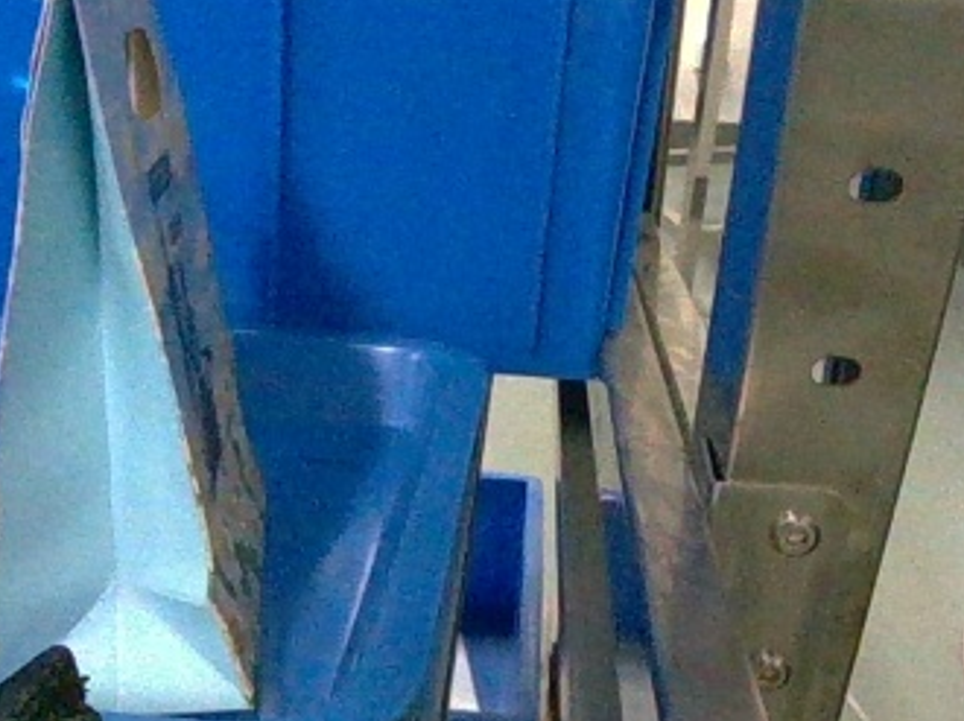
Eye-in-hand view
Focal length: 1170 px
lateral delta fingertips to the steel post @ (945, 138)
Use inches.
Right 3.8 in
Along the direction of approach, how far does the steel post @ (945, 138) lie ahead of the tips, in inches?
7.5 in
